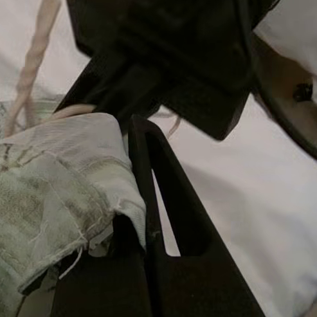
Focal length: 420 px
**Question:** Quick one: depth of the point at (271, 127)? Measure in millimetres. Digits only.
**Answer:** 532

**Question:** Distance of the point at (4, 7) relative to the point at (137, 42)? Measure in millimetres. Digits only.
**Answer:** 310

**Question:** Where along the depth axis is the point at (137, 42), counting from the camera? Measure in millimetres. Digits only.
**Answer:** 199

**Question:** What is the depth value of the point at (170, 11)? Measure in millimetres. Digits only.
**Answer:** 193

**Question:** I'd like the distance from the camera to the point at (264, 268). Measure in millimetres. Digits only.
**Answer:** 464

